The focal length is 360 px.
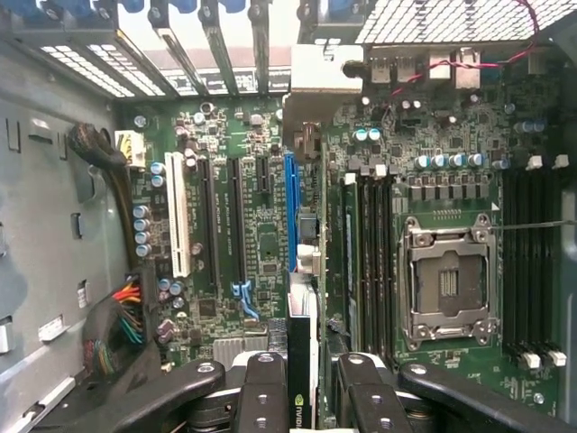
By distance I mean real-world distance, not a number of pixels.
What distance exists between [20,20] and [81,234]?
0.347 ft

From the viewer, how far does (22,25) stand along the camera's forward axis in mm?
141

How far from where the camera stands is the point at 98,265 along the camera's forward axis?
0.217 meters

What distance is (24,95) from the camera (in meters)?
0.158

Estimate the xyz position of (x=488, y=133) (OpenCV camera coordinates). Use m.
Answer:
(0.150, -0.065, 0.264)

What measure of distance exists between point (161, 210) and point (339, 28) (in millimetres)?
170

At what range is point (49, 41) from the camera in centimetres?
14.9

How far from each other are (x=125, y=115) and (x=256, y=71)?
4.15 inches

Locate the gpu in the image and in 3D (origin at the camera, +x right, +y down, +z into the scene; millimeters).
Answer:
(301, 337), at (5, 42, 127)

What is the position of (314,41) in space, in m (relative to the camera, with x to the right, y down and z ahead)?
(0.012, -0.082, 0.162)

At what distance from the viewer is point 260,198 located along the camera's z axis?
25.8 cm

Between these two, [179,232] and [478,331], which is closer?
[179,232]

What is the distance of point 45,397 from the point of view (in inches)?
6.30

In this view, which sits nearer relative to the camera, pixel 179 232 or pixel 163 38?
pixel 163 38

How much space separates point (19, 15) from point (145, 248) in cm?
14.9

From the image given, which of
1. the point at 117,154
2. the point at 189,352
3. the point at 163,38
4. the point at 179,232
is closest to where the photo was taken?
the point at 163,38

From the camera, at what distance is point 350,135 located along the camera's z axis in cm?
25.8

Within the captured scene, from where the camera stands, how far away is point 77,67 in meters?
0.179
